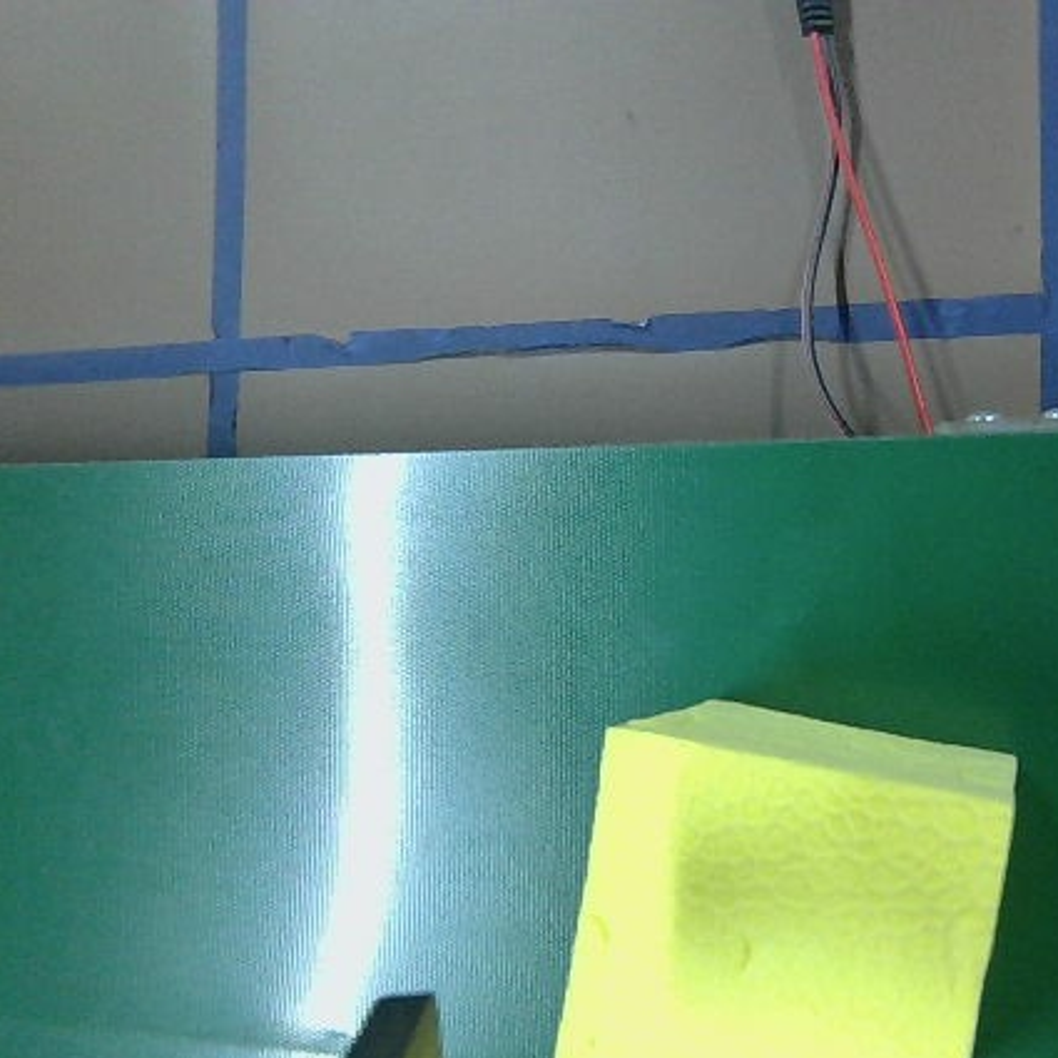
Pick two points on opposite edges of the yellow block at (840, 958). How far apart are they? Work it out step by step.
Actual span: about 5.7 cm
Endpoints: (581, 915), (981, 982)
Span in the image = sqrt((981 - 581)^2 + (982 - 915)^2) = 406 px
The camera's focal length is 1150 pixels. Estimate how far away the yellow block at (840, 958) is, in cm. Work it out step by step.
Depth = focal length * actual span / span in the image = 1150 * 5.7 / 406 = 16.1 cm
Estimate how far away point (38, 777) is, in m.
0.269
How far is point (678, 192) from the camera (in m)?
0.306
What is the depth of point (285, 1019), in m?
0.250
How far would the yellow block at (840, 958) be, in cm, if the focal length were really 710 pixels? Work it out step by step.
Depth = focal length * actual span / span in the image = 710 * 5.7 / 406 = 10.0 cm
